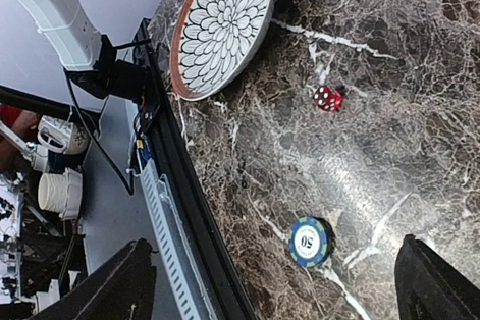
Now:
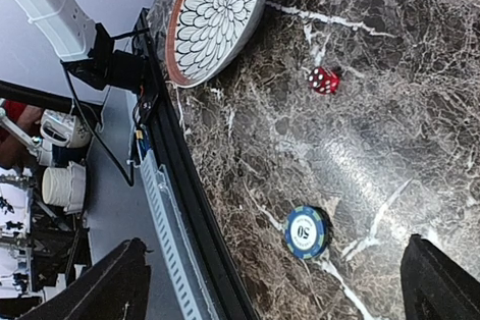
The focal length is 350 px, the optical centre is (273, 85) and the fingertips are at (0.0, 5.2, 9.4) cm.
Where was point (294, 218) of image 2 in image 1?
[297, 228]
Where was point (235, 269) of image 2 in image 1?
[238, 277]
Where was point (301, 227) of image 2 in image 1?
[304, 237]
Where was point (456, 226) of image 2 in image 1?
[452, 236]
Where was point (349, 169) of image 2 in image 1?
[351, 183]
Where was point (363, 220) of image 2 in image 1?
[364, 231]
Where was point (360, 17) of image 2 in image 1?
[364, 39]
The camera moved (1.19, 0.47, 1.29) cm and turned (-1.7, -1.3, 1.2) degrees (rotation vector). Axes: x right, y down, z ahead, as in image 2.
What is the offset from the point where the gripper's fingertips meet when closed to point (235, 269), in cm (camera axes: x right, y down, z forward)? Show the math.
Match in image 1: (238, 277)
Lens distortion: large, but it mostly cancels out here
Without the rotation = (238, 277) rotated by (1.7, 1.3, -1.2) degrees = (250, 264)
Shift in x = 250 − 235 = 15 px
Pixels from centre = 250 − 273 = -23 px
Depth = (focal length × move right − pixels from centre × move ahead) / shift = (350 × 1.19 − (-23) × 1.29) / 15 = (416.5 − (-29.67)) / 15 = 446.17 / 15 = 29.7 cm
Right of the camera ≈ -3.6 cm
Down from the camera ≈ 17.3 cm
Offset = (right, down, depth) − fingertips = (-3.6, 17.3, 29.7) − (0.0, 5.2, 9.4) = (-3.6, 12.1, 20.3) cm
Between the fingers? no
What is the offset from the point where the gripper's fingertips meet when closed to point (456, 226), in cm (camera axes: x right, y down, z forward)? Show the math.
Match in image 1: (452, 236)
Lens distortion: too large to triangulate
Depth by eye ≈ 16.5 cm
Right of the camera ≈ 10.1 cm
Down from the camera ≈ 7.8 cm
Offset = (right, down, depth) − fingertips = (10.1, 7.8, 16.5) − (0.0, 5.2, 9.4) = (10.1, 2.6, 7.1) cm
Between the fingers? no
